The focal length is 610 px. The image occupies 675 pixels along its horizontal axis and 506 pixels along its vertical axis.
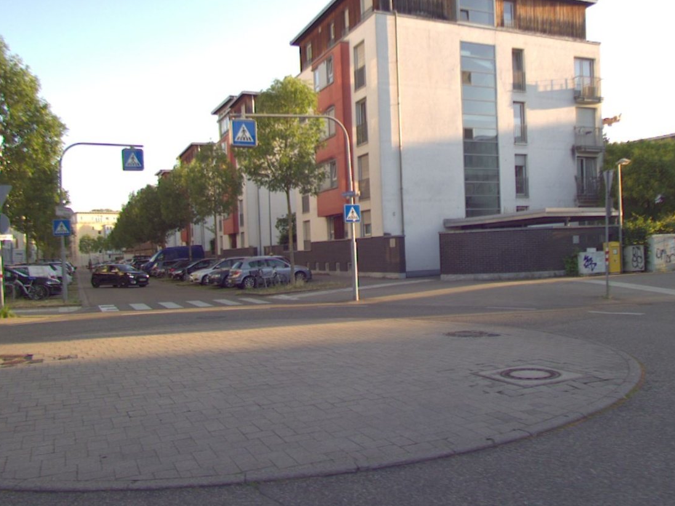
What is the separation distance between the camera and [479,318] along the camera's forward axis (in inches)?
546

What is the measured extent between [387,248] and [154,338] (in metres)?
18.7

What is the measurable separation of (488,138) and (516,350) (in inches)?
1035

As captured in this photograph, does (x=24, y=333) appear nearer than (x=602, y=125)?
Yes

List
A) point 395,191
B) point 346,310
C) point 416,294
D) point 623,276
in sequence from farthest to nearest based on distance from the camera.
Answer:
point 395,191, point 623,276, point 416,294, point 346,310

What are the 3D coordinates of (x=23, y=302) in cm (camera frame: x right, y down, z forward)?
(-1189, 183, 2372)

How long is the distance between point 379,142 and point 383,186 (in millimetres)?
2028

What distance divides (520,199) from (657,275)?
10335mm

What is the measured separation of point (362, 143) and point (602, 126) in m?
14.5

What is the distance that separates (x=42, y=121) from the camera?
21.6 metres

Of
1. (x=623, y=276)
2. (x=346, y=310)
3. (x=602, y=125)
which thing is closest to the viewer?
(x=346, y=310)

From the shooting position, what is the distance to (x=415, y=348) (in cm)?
898

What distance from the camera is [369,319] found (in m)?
14.0

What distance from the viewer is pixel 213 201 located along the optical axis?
41.8 meters

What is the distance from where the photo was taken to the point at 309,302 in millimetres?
21532

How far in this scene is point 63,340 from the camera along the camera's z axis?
38.8 ft

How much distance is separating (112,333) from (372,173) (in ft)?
63.2

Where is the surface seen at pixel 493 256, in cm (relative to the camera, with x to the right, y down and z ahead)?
(614, 12, 2389)

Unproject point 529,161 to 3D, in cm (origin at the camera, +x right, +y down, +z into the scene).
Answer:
(1039, -481, 3287)

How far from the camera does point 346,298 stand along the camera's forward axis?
2173cm

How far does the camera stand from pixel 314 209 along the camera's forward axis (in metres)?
37.8

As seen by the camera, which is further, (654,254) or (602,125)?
(602,125)

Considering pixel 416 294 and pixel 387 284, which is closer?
pixel 416 294
